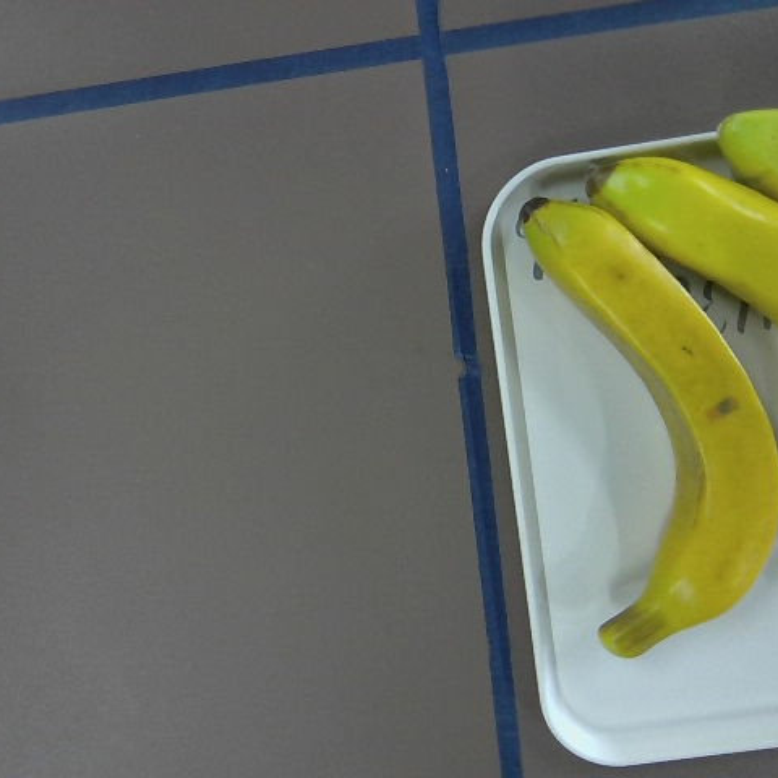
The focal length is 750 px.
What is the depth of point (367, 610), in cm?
34.5
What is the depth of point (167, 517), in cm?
34.5
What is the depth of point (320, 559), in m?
0.344
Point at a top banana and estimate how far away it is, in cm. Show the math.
Location: (765, 145)
Edge pixels: (764, 109), (764, 192)
Span in the image = 192 − 109 = 83 px
True span ≈ 3.1 cm
Depth = focal length × true span ÷ span in the image = 750 × 3.1 ÷ 83 = 28.0 cm
